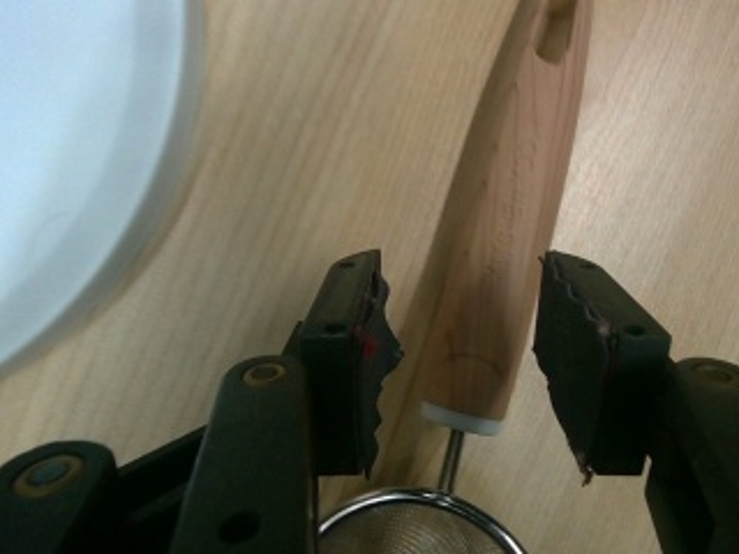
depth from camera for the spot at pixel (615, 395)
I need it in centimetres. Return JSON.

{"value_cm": 7.0}

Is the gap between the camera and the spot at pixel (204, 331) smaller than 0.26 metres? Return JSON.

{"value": true}

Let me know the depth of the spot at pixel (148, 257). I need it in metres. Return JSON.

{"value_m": 0.142}

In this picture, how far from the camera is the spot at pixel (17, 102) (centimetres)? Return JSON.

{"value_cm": 13.2}

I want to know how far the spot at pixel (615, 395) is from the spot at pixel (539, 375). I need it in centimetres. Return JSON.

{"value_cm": 7.1}

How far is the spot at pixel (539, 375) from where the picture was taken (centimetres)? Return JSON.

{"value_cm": 13.9}

